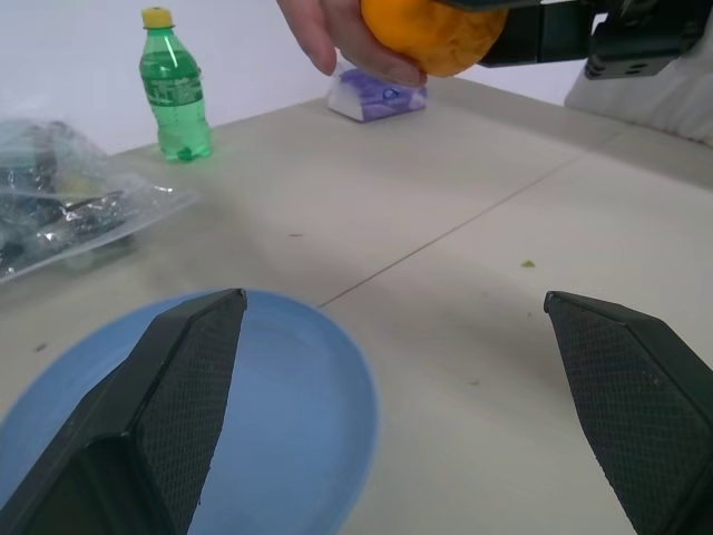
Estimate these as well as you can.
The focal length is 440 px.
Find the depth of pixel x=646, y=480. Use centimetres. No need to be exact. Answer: about 7 cm
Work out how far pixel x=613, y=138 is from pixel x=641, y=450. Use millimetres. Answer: about 658 mm
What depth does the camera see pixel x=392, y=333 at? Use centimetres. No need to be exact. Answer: about 31 cm
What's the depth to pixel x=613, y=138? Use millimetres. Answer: about 612 mm
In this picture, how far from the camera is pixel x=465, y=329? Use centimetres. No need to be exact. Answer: about 31 cm
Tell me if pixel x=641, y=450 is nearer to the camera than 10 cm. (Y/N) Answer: Y
